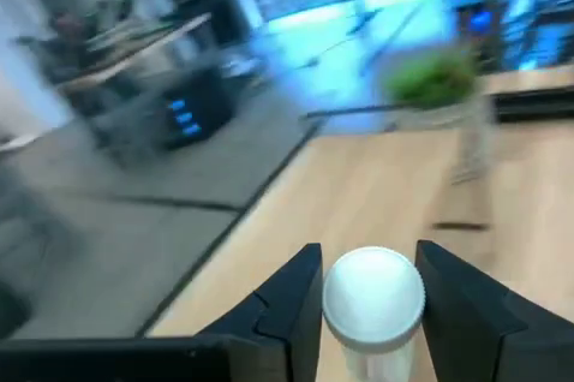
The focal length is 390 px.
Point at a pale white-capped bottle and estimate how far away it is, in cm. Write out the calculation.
Pixel: (374, 304)
Edge pixels: (323, 311), (417, 330)
Size in pixels = sqrt((417 - 323)**2 + (330 - 311)**2) = 96 px
Physical size ~ 2.2 cm
Distance = focal length * physical size / size in pixels = 390 * 2.2 / 96 = 8.9 cm
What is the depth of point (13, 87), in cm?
353.5
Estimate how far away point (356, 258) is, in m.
0.097
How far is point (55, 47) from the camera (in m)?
3.160
